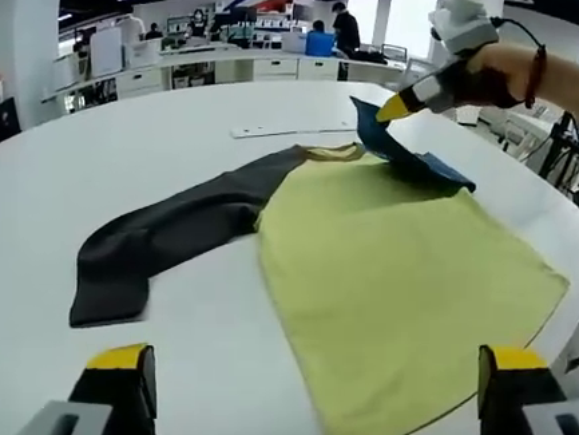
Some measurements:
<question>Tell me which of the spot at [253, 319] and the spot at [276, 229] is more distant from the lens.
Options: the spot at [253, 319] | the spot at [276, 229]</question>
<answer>the spot at [276, 229]</answer>
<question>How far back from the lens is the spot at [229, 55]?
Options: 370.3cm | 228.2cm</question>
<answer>228.2cm</answer>
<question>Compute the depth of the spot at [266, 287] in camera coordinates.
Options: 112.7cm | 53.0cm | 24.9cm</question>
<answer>24.9cm</answer>
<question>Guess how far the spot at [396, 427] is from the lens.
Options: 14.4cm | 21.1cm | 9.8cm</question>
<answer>14.4cm</answer>
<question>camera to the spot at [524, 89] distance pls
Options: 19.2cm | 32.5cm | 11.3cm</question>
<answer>19.2cm</answer>
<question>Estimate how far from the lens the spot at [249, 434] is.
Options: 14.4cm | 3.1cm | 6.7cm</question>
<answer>14.4cm</answer>
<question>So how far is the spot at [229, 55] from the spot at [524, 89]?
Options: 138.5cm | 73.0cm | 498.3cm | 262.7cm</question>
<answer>262.7cm</answer>
